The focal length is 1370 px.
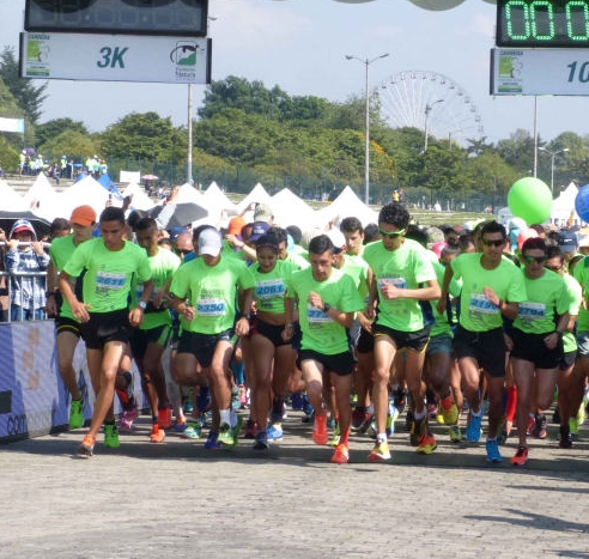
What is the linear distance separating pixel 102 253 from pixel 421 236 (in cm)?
319

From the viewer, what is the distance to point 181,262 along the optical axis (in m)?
13.0

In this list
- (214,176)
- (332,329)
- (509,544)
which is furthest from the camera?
(214,176)

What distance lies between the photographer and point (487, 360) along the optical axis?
1143 cm

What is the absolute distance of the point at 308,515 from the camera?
8.82 metres

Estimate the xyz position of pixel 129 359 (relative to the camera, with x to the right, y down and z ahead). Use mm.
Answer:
(-1456, 709, 12105)

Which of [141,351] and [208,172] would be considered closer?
[141,351]

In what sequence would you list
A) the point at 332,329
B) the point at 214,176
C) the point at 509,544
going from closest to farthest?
1. the point at 509,544
2. the point at 332,329
3. the point at 214,176

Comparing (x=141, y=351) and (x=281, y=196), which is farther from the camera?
(x=281, y=196)

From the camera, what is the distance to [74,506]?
9.04 m

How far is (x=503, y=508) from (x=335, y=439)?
3148mm

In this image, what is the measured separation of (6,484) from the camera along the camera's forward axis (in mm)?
10077

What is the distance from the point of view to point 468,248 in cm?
1351

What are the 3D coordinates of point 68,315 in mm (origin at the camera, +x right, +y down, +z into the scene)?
(-2019, 321, 12226)

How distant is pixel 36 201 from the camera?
1151 inches

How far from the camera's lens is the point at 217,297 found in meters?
11.7

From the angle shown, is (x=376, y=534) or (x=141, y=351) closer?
(x=376, y=534)

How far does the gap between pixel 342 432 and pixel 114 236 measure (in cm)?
259

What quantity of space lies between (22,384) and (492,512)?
5344mm

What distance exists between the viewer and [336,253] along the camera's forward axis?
40.6ft

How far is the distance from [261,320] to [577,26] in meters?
3.72

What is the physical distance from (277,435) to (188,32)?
3818 mm

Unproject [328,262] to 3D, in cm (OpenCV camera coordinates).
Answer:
(28, -14, 1121)
